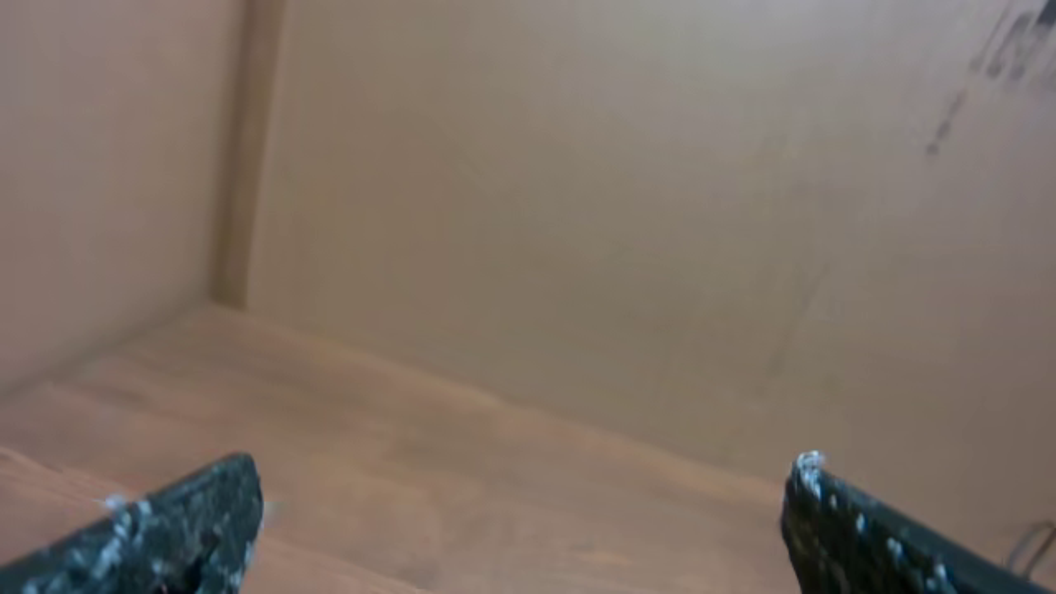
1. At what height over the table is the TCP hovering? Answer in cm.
approximately 37.8 centimetres
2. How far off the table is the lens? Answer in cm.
approximately 44.2 centimetres
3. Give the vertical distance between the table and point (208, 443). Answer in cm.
approximately 0.0 centimetres
